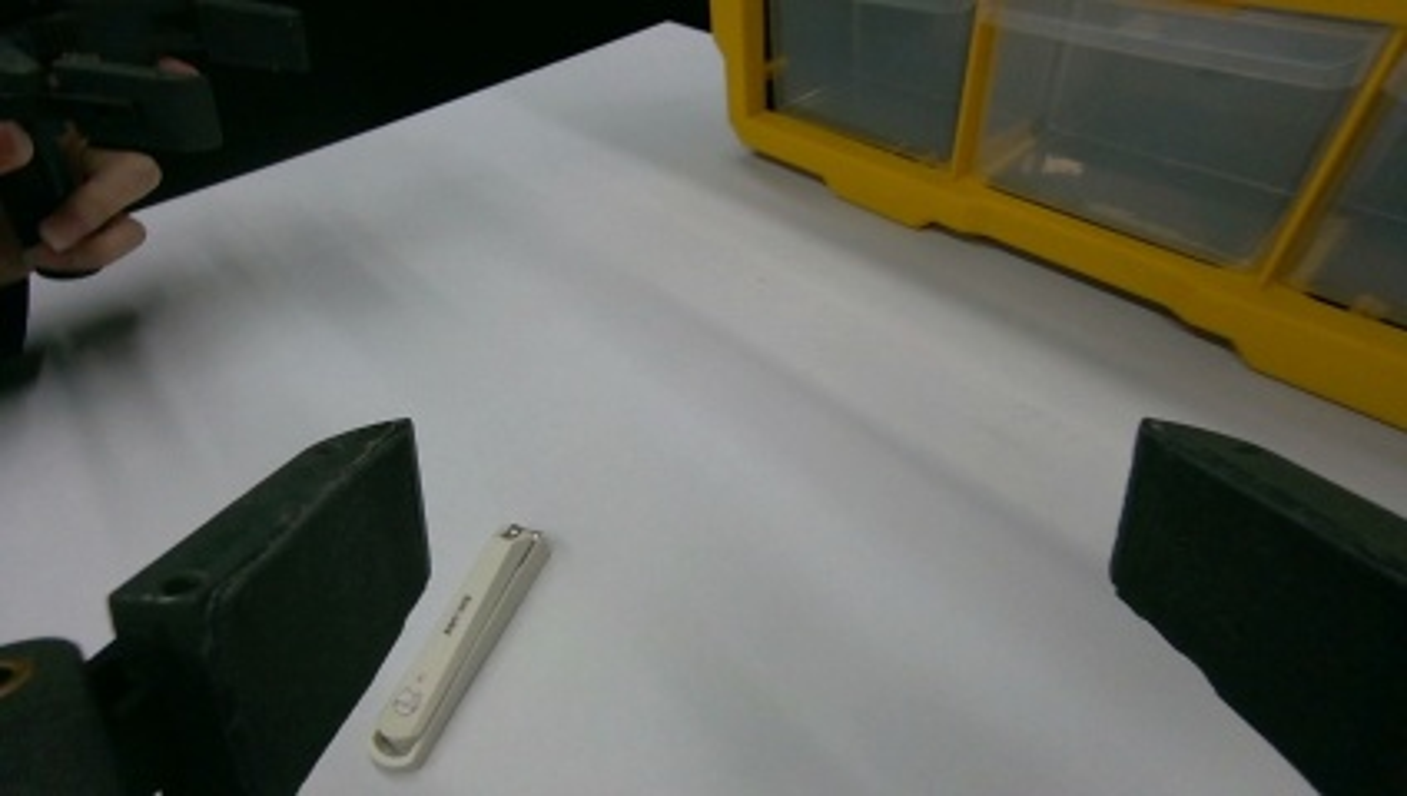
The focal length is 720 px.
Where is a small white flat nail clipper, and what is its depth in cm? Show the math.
Position in the image: (459, 645)
Edge pixels: (435, 634), (483, 664)
Span in the image = sqrt((483 - 435)**2 + (664 - 634)**2) = 57 px
Real span ~ 1.5 cm
Distance = focal length * real span / span in the image = 720 * 1.5 / 57 = 18.9 cm
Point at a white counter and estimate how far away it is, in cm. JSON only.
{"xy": [798, 432], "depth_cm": 24.7}
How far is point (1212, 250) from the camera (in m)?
0.251
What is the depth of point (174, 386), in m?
0.298
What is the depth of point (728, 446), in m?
0.245
